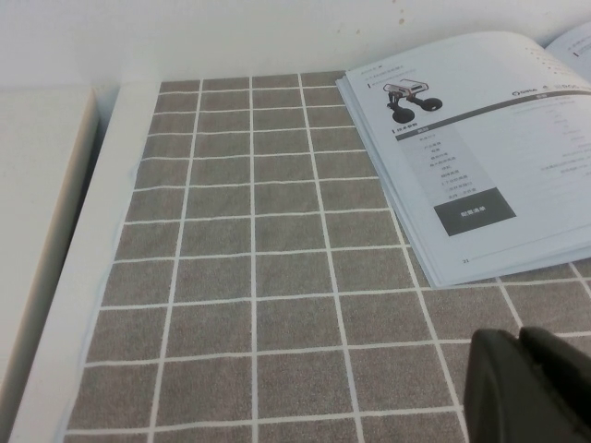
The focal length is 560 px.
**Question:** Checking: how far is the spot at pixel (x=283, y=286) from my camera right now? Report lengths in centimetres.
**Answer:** Looks like 34.1 centimetres.

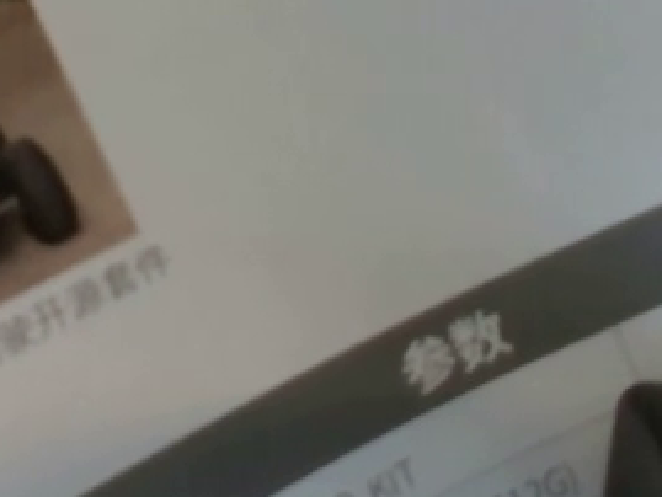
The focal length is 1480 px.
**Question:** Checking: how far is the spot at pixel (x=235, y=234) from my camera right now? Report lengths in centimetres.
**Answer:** Looks like 11.6 centimetres.

